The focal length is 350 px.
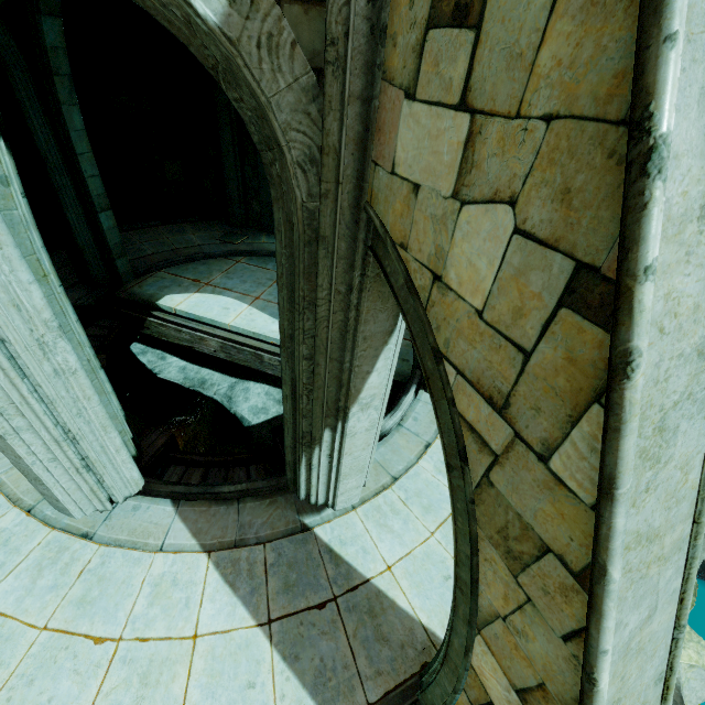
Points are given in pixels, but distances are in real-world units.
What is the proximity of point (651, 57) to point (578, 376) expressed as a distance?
3.23ft

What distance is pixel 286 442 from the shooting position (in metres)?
4.82

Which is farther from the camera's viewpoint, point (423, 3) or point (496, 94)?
point (423, 3)

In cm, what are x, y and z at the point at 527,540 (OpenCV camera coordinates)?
(91, 97, 183)

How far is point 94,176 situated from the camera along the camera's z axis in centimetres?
802

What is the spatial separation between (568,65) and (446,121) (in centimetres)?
60

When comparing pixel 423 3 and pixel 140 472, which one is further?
pixel 140 472

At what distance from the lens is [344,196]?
8.27 feet

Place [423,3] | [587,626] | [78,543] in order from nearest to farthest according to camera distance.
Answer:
1. [587,626]
2. [423,3]
3. [78,543]

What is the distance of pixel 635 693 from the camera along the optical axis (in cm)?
184

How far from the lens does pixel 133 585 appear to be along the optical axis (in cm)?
444

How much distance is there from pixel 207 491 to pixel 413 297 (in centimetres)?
477

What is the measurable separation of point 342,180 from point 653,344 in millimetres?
2009

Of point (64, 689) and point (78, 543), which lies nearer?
point (64, 689)

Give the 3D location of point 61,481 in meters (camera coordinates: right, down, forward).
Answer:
(-3.67, 1.63, 4.44)

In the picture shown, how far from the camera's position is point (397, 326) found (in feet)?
11.0

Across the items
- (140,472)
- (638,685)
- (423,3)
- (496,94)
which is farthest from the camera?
(140,472)

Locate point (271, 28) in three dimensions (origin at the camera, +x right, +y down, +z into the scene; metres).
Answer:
(-0.46, -1.83, 1.99)

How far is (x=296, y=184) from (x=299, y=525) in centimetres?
463

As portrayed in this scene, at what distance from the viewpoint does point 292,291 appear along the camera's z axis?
10.5 feet

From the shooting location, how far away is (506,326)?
5.40ft

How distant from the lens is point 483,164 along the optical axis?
1561 millimetres

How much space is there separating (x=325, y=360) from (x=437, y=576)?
3.59 metres
